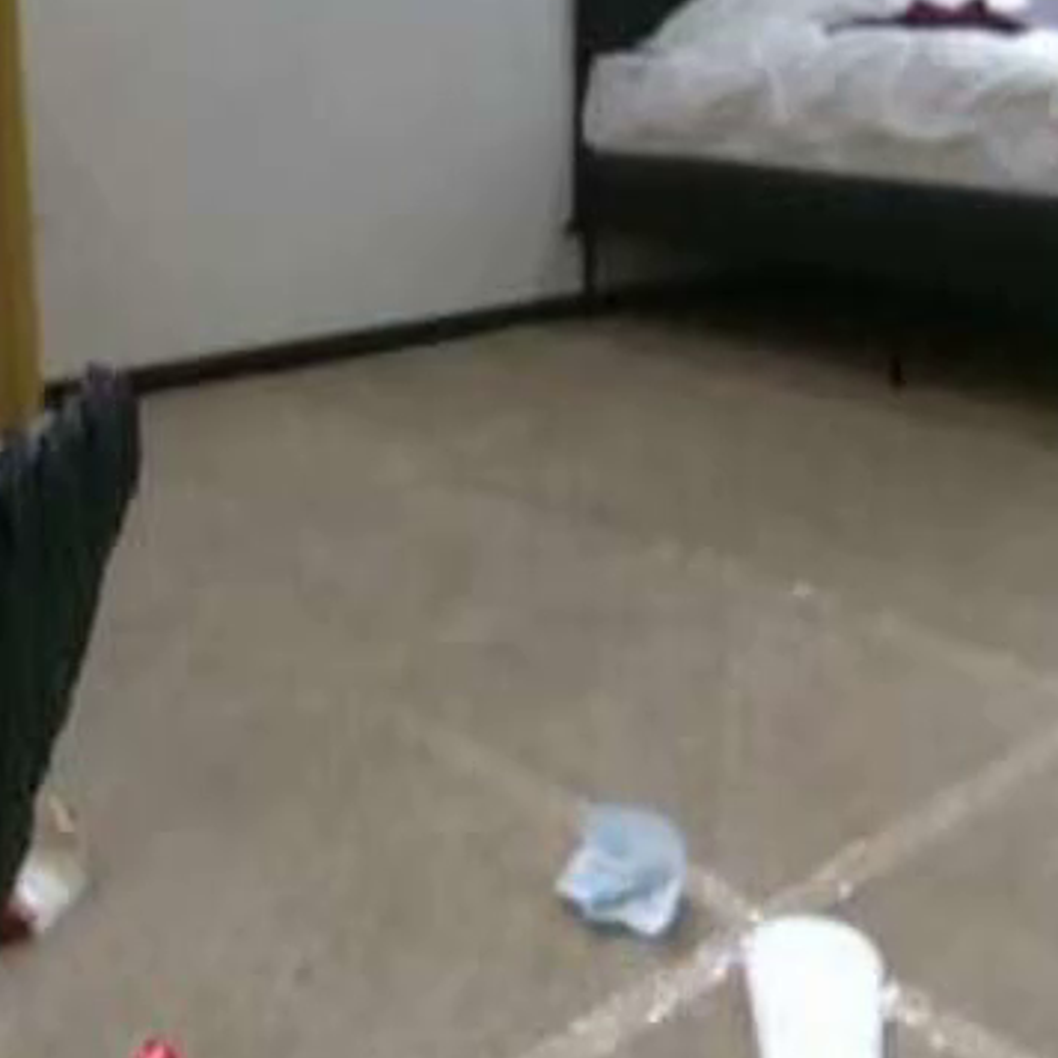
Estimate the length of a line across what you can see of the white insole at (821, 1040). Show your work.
True size ≈ 9.4 cm
Edges: (757, 1042), (882, 1040)
Apparent size = sqrt((882 - 757)^2 + (1042 - 1040)^2) = 125 px
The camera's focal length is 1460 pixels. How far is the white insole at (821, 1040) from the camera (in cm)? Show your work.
Distance from the camera = focal length * true size / apparent size = 1460 * 9.4 / 125 = 109.8 cm
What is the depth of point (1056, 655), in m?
1.787
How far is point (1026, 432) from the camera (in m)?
2.734
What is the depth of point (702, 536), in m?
2.188
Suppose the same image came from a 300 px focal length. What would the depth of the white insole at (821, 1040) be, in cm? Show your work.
Distance from the camera = focal length * true size / apparent size = 300 * 9.4 / 125 = 22.6 cm
